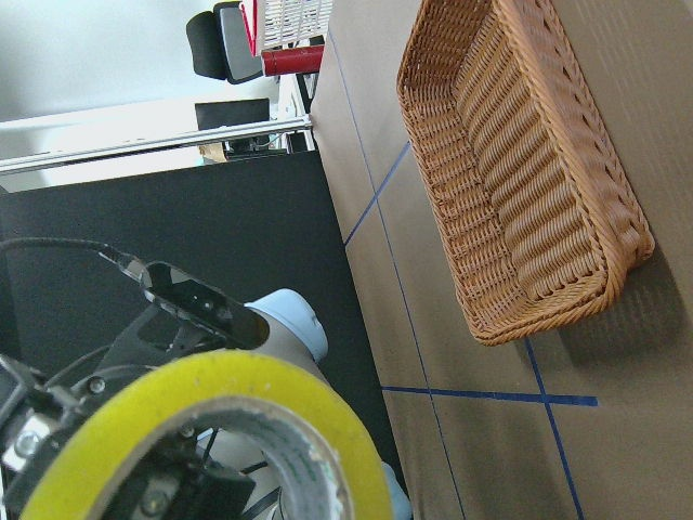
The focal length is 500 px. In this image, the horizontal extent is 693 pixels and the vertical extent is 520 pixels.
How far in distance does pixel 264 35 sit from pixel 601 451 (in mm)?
1256

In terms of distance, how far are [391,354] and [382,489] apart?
0.96 m

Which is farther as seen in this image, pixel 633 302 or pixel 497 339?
pixel 497 339

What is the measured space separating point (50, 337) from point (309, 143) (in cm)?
91.1

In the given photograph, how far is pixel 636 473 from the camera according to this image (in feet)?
1.47

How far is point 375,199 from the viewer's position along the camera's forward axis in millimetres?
1057

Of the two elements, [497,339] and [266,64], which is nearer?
[497,339]

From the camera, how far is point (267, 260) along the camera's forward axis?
1.44 meters

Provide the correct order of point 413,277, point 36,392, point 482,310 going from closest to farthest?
1. point 36,392
2. point 482,310
3. point 413,277

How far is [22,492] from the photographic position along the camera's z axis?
20.4 centimetres

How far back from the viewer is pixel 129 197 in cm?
141.1

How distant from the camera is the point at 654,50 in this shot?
0.34m

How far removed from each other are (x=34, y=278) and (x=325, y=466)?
130.9 centimetres

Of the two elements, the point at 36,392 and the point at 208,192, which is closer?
the point at 36,392

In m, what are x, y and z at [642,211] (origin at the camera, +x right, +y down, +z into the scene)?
(0.224, -0.035, 0.381)

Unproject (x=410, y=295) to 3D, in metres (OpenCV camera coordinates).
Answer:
(0.121, 0.070, 0.957)

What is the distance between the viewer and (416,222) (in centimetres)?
84.6

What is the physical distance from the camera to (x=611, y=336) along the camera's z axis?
1.457 ft

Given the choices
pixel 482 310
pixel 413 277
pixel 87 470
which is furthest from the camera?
pixel 413 277

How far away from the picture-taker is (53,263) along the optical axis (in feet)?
4.26

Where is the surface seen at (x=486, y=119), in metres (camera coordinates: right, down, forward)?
(0.152, -0.152, 0.549)

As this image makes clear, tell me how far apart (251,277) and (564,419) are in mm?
1019

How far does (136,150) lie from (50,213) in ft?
0.95
